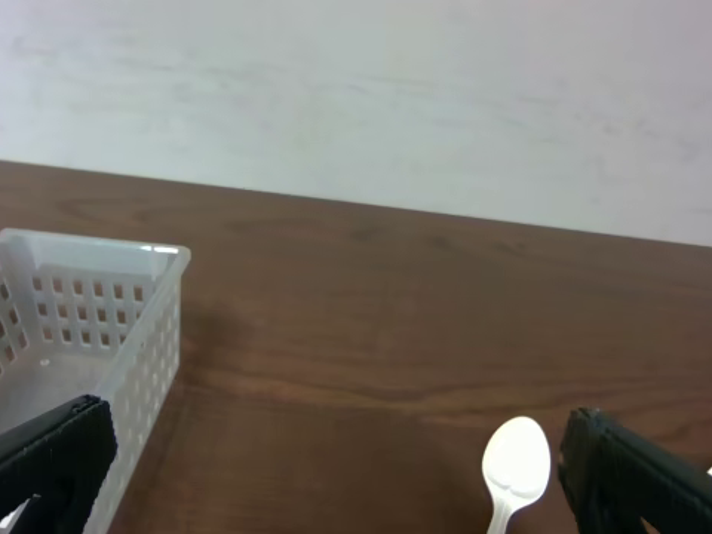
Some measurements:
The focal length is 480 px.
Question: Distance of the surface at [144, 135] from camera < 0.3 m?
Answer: No

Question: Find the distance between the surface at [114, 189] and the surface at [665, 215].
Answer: I'd say 67.8 cm.

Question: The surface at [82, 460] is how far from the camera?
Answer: The depth is 8.4 cm.

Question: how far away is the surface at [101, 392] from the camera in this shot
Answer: Depth: 20.1 cm.

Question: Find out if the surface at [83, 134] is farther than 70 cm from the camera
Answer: No

